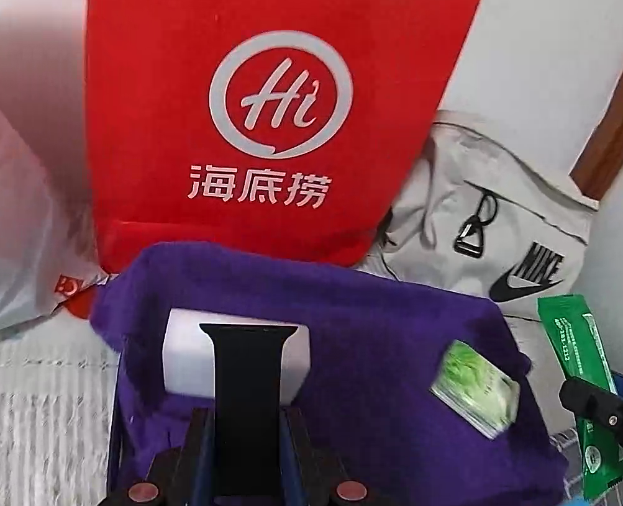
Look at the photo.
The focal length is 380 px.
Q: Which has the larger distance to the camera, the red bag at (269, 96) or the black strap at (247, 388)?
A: The red bag
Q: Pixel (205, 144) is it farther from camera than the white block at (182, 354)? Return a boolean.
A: True
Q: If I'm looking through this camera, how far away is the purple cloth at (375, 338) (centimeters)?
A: 30.4 centimetres
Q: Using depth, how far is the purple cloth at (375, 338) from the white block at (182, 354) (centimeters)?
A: 17.0 centimetres
